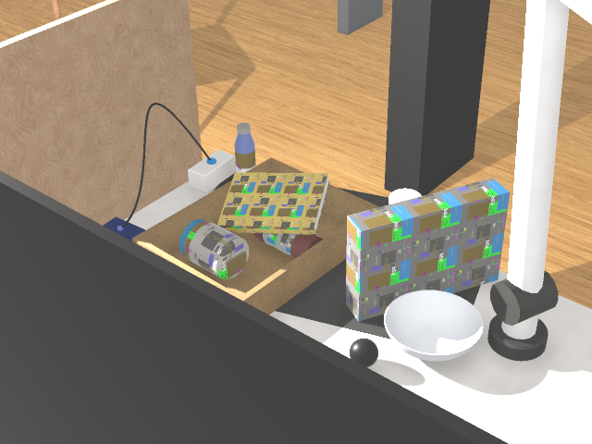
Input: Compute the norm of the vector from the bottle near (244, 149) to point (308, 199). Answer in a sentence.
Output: It's about 27cm.
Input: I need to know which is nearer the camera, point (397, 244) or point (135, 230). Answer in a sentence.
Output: Point (397, 244) is the nearer one.
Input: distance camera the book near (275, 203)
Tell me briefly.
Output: 185cm, roughly.
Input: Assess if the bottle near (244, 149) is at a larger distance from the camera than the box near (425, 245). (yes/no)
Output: Yes
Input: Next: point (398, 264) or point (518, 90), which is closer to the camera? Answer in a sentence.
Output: That's point (398, 264).
